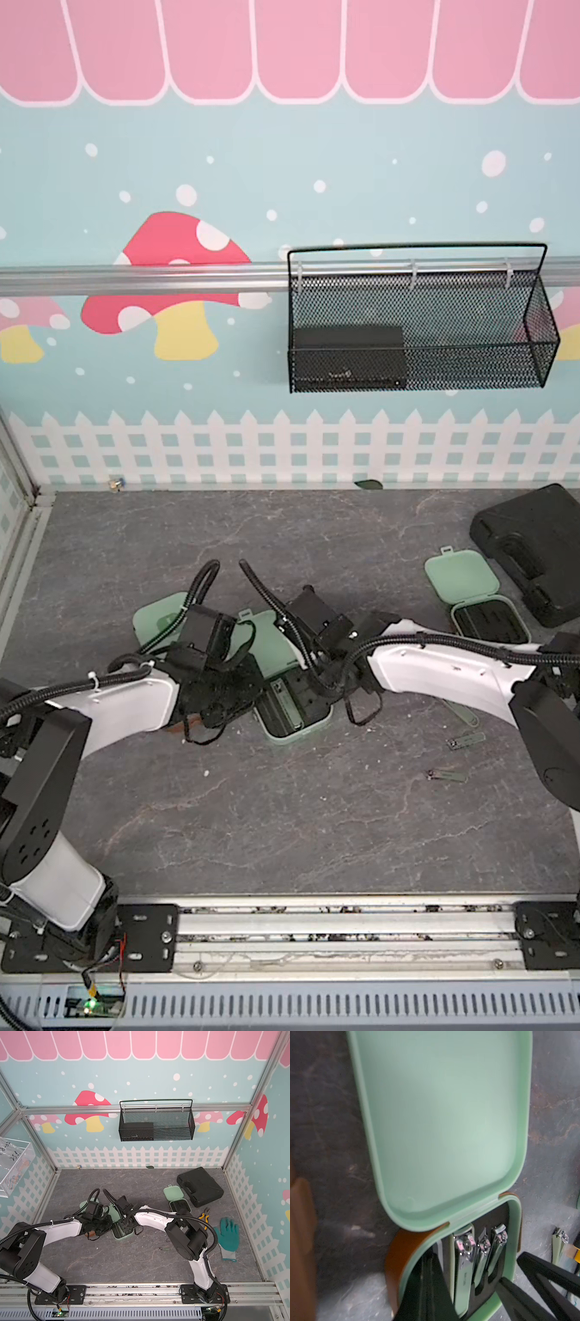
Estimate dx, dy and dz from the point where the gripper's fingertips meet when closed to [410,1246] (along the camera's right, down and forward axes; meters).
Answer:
(-0.007, -0.013, -0.010)

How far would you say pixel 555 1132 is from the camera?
184 mm

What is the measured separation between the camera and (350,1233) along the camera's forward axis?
0.08 meters

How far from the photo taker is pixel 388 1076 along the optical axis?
0.219 feet

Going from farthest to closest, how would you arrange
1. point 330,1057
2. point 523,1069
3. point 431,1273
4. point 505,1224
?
point 505,1224
point 523,1069
point 431,1273
point 330,1057

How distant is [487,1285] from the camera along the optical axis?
15.0 centimetres

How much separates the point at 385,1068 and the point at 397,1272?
0.296 ft

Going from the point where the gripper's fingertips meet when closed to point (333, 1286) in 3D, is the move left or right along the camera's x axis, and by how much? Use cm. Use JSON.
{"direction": "left", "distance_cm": 4.4}

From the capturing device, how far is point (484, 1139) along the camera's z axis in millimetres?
106

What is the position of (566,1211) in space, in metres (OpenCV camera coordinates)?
(0.212, 0.053, 0.279)

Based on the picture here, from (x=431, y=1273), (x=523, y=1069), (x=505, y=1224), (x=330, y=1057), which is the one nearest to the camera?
(x=330, y=1057)

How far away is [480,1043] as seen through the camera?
87 mm

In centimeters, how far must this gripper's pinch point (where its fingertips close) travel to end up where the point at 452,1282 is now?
3.6

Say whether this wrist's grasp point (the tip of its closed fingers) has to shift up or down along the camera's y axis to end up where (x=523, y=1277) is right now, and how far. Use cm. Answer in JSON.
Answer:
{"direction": "down", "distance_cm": 8.0}

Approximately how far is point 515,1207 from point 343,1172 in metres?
0.13

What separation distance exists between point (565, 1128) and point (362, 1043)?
22.5 cm

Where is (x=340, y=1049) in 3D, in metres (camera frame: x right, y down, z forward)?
(-0.035, -0.044, 0.057)

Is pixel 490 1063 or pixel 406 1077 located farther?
pixel 490 1063

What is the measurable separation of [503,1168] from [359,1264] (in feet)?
0.38

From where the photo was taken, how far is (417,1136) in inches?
3.12

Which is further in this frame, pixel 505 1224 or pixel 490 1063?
pixel 505 1224

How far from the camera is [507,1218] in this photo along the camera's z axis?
0.14 meters

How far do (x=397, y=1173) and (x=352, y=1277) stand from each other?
0.06 metres

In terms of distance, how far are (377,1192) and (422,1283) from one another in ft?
0.14

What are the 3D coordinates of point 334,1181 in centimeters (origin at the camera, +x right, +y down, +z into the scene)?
(-4.3, 0.2, 6.7)

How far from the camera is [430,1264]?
8.4 centimetres

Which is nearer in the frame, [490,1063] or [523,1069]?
[490,1063]
